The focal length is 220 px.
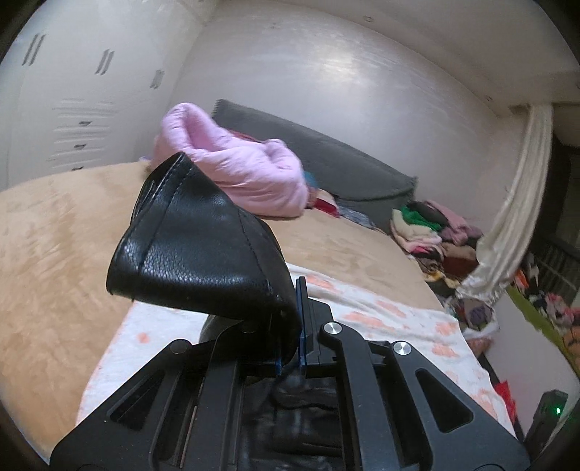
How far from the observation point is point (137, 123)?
5.762 feet

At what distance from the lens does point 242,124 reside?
1943 millimetres

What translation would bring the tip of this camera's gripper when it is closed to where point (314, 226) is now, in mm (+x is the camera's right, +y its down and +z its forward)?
(136, -50, 1101)

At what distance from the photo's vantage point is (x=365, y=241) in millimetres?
1396

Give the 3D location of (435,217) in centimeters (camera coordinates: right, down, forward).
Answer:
(122.9, -9.9, 159.3)

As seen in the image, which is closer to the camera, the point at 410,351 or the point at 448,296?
the point at 410,351

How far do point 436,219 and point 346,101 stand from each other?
56.56 inches

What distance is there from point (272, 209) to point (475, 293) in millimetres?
1814

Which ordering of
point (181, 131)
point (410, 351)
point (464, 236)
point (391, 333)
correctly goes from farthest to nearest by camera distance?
point (464, 236), point (181, 131), point (391, 333), point (410, 351)

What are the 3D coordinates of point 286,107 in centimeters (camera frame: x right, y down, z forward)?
(-3.1, -123.7, 201.6)

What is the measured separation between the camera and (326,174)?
198.6 cm

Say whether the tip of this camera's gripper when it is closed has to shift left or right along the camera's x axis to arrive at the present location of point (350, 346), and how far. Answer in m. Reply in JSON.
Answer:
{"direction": "right", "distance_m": 0.020}

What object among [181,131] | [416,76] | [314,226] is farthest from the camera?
[416,76]

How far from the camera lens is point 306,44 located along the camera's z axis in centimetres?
179.4

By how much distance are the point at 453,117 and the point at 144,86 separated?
3.402 m

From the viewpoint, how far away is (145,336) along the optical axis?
0.281 m

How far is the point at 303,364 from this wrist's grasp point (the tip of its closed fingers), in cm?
7.0

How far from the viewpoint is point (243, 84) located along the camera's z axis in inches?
77.69

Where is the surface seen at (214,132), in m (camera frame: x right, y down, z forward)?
(-0.370, -0.474, 0.974)

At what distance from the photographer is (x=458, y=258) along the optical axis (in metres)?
1.491

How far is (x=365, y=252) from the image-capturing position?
117.6 cm

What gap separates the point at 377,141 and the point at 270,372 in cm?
235.9

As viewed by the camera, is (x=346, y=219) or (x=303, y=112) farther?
(x=303, y=112)

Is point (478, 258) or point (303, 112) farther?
point (303, 112)

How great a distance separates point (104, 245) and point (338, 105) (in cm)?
224.1

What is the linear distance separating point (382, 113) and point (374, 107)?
0.334 feet

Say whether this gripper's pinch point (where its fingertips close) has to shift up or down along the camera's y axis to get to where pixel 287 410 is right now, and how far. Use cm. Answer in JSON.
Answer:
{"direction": "down", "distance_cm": 21.9}
